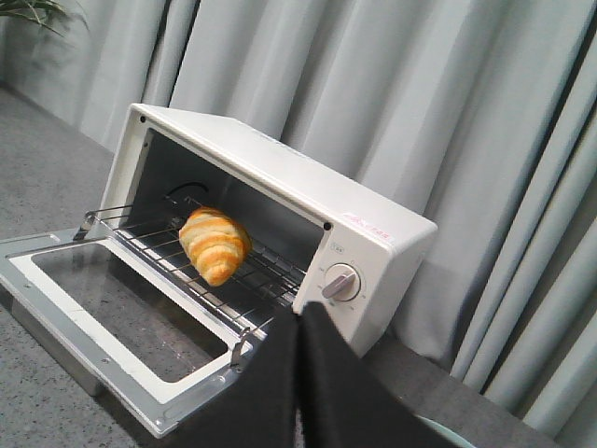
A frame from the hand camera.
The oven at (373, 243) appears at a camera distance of 43.0 cm.
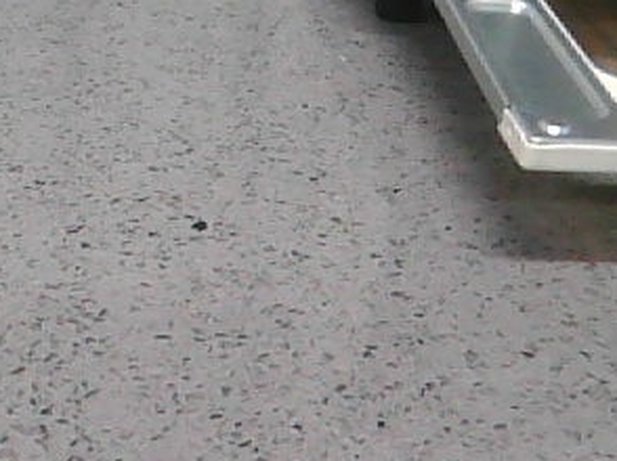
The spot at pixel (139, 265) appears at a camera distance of 24.2 cm.
